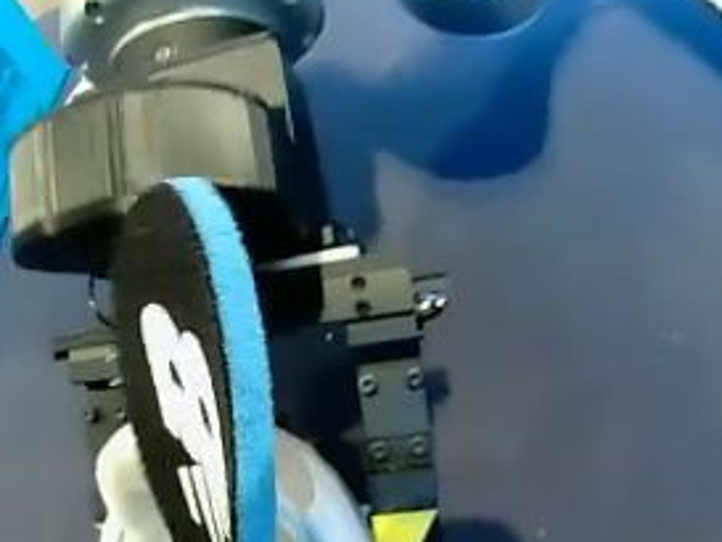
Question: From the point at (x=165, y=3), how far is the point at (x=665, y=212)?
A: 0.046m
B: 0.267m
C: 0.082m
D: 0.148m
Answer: B

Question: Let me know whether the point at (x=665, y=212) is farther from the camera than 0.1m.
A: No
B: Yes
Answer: B

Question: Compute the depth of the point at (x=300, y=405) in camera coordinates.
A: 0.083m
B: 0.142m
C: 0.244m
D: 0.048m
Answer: C

